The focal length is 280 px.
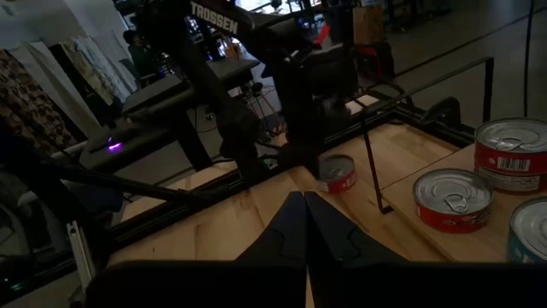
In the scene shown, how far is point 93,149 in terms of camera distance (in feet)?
3.570

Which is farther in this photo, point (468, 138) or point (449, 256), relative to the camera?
point (468, 138)

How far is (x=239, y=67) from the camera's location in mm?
1136

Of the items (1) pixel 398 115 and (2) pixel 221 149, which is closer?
(2) pixel 221 149

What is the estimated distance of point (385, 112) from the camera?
67.5 centimetres

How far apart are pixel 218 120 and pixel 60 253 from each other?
477 mm

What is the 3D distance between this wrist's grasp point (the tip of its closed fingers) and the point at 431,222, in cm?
29.7

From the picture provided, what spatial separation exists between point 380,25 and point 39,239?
3346 millimetres

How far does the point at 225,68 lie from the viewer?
120.2cm

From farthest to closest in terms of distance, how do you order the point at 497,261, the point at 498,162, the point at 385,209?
the point at 385,209 > the point at 498,162 > the point at 497,261

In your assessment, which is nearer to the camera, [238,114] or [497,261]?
[497,261]

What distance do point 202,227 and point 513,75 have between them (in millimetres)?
2864

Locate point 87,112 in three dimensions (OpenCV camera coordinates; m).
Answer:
(-2.431, -0.559, 3.570)

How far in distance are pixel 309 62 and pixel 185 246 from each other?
407 millimetres

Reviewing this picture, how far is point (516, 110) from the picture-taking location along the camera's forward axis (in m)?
1.913

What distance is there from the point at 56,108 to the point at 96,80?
3.094ft

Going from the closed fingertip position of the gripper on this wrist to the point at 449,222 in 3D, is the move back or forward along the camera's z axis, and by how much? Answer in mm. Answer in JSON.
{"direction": "forward", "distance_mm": 212}

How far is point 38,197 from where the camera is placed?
0.503m

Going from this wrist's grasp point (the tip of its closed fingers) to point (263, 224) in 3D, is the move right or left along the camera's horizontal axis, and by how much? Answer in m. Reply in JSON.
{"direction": "left", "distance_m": 0.032}

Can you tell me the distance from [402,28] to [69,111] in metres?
4.973

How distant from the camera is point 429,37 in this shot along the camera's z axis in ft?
12.136

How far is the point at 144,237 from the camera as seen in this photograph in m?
0.609

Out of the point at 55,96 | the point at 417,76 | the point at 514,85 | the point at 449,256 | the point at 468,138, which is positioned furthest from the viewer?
the point at 55,96

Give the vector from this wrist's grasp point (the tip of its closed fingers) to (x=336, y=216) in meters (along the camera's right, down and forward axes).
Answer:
(0.007, -0.001, -0.028)

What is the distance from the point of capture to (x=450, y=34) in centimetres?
351.4

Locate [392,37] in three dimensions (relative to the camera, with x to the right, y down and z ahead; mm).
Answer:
(1819, -1830, 4269)

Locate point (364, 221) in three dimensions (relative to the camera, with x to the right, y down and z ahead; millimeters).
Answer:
(143, 105, 443)
